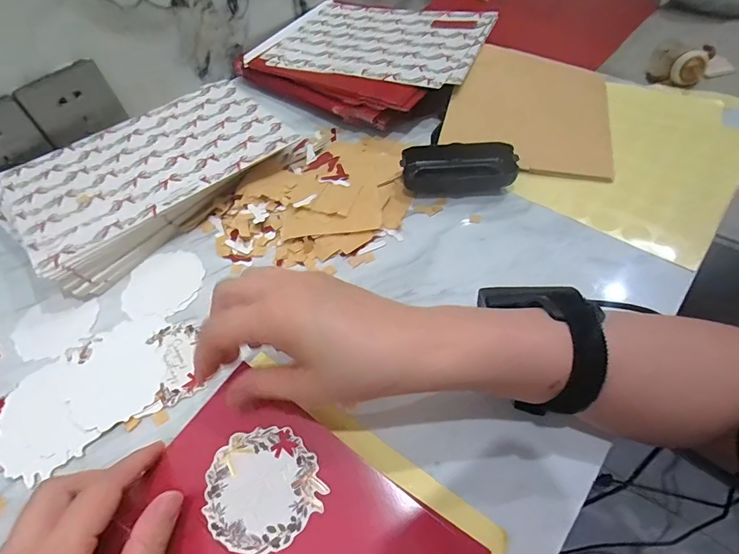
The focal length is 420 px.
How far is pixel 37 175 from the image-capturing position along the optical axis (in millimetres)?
435

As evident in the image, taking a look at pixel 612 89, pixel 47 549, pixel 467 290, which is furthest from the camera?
pixel 612 89

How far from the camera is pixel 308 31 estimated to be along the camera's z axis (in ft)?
1.929

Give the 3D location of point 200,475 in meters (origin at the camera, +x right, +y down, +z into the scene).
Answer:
(-0.106, 0.124, 0.266)

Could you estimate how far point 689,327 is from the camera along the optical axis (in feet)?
0.860

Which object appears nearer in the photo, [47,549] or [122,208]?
[47,549]

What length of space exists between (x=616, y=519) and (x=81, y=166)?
0.997 m

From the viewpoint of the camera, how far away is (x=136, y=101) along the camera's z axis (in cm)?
50.6

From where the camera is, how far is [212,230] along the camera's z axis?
419 millimetres

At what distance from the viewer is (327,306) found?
22.6cm

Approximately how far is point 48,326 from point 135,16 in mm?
347

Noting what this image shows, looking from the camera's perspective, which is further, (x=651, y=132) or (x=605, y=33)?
(x=605, y=33)

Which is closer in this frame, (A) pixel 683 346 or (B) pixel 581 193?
(A) pixel 683 346

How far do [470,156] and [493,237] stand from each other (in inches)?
3.99

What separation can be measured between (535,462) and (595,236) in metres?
0.203

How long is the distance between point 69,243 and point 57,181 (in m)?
0.102

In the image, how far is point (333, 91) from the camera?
489 mm

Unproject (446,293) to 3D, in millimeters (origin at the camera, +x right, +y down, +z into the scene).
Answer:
(65, 14, 354)

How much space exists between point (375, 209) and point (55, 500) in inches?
12.27

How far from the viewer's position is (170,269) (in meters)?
0.395

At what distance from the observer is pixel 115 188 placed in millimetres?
411

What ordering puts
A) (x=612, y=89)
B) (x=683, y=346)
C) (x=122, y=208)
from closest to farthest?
(x=683, y=346) → (x=122, y=208) → (x=612, y=89)

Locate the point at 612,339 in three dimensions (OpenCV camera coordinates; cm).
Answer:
(15.8, 4.0, 27.0)
